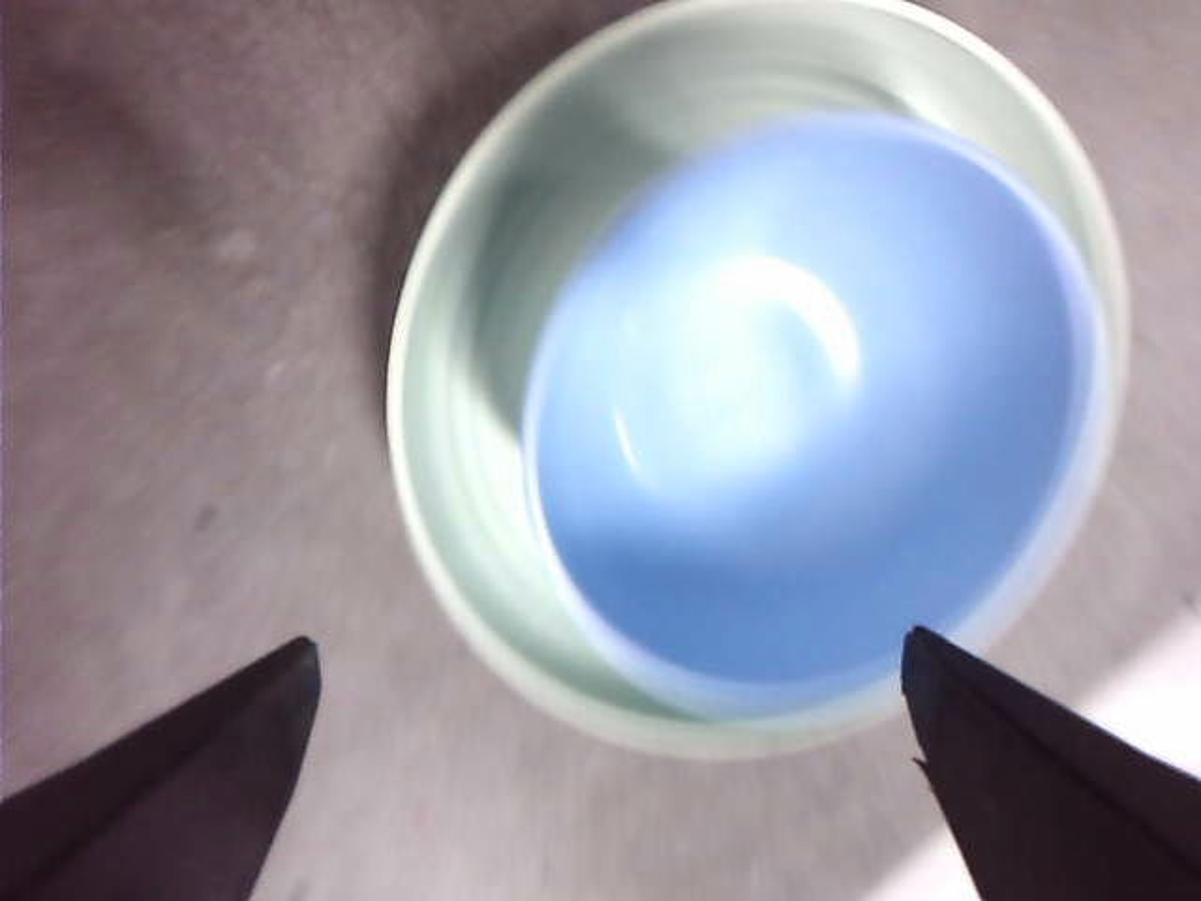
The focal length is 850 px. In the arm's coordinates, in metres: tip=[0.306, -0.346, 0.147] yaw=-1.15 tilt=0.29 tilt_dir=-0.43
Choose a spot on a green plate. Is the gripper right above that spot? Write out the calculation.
Green plate: at (471, 413)
Going straight down, the gripper lands at: (552, 533)
Offset right in the picture ≈ -0.015 m
Offset up in the picture ≈ 0.023 m
Picture right, in the arm's axes = (cos(yaw), sin(yaw)) = (cos(-1.15), sin(-1.15)) = (0.408, -0.913)
Picture up, in the arm's axes = (-sin(yaw), cos(yaw)) = (0.913, 0.408)
Move = offset right × picture right + offset up × picture up = -0.015 × (0.408, -0.913) + 0.023 × (0.913, 0.408) = (0.015, 0.023) m
Goal = tip + move = (0.306, -0.346) + (0.015, 0.023) = (0.321, -0.323) m
Length of the move = √(0.015² + 0.023²) = 0.027 m
Lined up (within 0.02 m)? 0.027 ≥ 0.02, so no
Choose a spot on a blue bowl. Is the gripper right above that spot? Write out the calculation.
Blue bowl: at (805, 395)
Going straight down, the gripper lands at: (552, 533)
Offset right in the picture ≈ 0.078 m
Offset up in the picture ≈ 0.025 m
Picture right, in the arm's axes = (cos(yaw), sin(yaw)) = (cos(-1.15), sin(-1.15)) = (0.408, -0.913)
Picture up, in the arm's axes = (-sin(yaw), cos(yaw)) = (0.913, 0.408)
Move = offset right × picture right + offset up × picture up = 0.078 × (0.408, -0.913) + 0.025 × (0.913, 0.408) = (0.055, -0.061) m
Goal = tip + move = (0.306, -0.346) + (0.055, -0.061) = (0.361, -0.407) m
Length of the move = √(0.055² + (-0.061)²) = 0.082 m
Lined up (within 0.02 m)? 0.082 ≥ 0.02, so no
